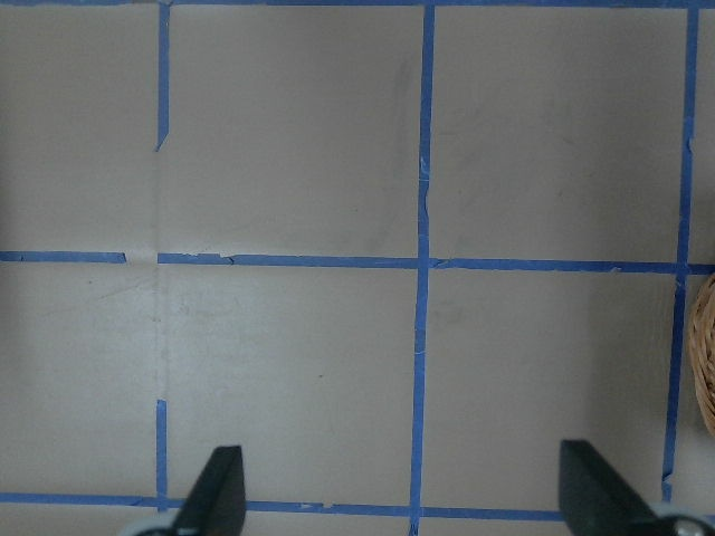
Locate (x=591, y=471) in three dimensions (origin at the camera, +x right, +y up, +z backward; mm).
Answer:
(56, -49, -125)

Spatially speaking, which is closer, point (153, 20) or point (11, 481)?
point (153, 20)

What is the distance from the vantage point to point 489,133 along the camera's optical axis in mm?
472

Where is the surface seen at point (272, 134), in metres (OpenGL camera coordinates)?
(-0.081, 0.123, -0.478)

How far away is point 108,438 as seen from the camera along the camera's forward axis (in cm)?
50.1

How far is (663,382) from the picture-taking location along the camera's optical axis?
48.2 cm

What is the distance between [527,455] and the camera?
49.0cm

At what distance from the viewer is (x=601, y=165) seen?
0.472 metres

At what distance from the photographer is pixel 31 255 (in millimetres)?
492

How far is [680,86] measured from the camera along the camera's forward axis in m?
0.465

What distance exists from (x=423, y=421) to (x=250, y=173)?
283 millimetres

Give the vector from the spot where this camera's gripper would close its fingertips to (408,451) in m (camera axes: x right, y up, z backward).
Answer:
(0.034, -0.117, -0.333)

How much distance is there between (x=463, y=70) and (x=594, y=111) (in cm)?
12.4

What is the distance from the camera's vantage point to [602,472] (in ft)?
0.407

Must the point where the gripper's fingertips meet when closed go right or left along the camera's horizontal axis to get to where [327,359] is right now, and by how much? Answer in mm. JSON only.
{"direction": "left", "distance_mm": 42}

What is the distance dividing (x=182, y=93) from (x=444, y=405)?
0.379 metres

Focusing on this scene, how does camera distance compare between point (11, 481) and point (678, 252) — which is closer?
point (678, 252)

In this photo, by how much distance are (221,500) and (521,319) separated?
1.324 feet

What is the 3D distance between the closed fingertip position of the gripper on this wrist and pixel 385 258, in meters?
0.329

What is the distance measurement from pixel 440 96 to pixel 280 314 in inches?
9.78

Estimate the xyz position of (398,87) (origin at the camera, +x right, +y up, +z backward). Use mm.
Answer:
(35, 164, -472)

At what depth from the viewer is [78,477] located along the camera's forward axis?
505 mm

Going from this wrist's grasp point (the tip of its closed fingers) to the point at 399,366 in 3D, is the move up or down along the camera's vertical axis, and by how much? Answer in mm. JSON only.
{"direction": "down", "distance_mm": 35}

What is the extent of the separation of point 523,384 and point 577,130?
23.9 centimetres
